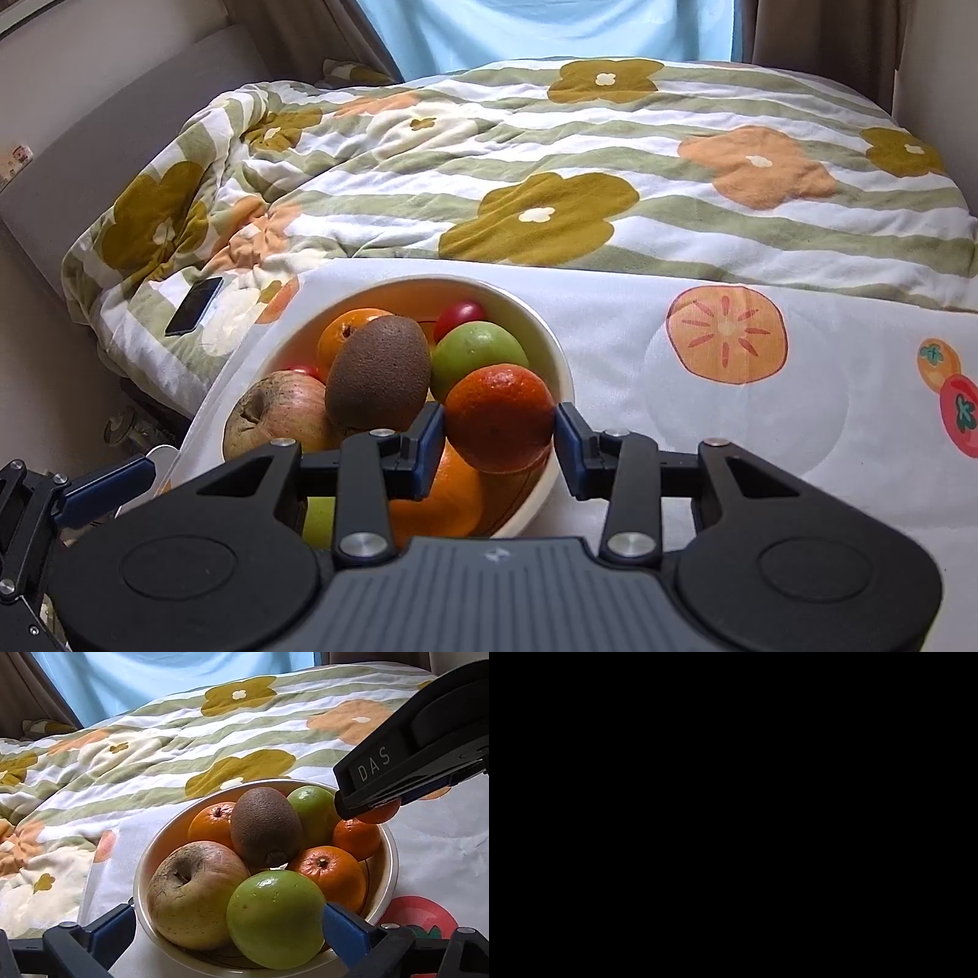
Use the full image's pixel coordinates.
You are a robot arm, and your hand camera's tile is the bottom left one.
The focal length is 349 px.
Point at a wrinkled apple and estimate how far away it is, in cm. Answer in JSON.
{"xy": [193, 894], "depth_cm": 20.0}
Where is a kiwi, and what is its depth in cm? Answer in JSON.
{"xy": [265, 828], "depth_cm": 22.6}
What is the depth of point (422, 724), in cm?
10.1
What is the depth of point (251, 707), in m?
1.045
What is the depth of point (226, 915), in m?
0.182
